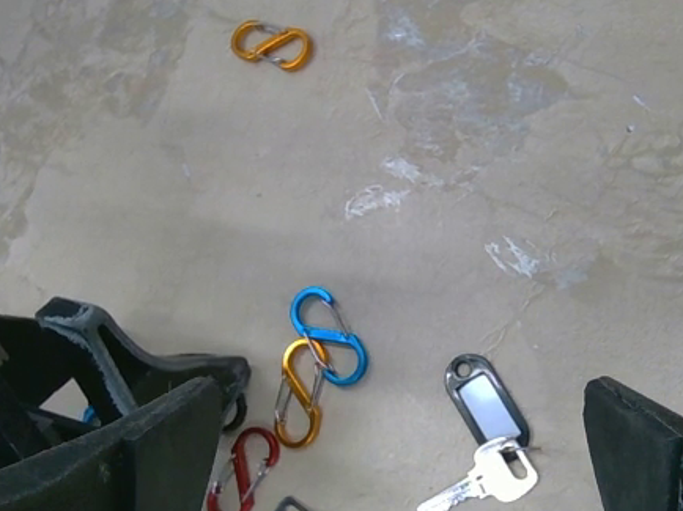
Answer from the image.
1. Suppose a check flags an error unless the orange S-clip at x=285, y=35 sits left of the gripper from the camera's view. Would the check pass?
yes
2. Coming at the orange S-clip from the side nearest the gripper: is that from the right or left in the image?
right
